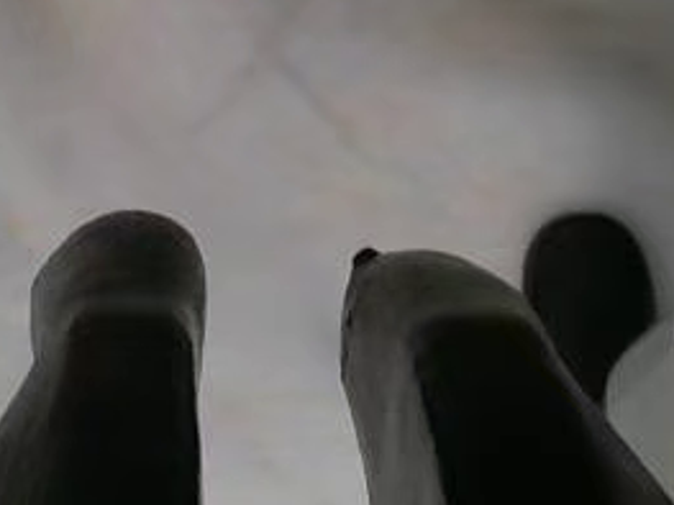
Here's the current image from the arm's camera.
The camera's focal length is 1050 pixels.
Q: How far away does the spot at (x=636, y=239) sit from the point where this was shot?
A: about 63.4 cm
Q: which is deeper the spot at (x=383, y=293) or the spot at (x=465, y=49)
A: the spot at (x=465, y=49)
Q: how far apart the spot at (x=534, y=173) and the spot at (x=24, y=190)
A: about 31.7 cm
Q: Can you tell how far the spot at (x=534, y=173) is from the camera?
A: about 63.6 cm
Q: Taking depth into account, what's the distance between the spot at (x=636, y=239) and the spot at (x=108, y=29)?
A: about 34.2 cm
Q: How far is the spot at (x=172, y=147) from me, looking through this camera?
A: about 65.0 cm
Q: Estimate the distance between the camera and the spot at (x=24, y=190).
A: about 65.8 cm
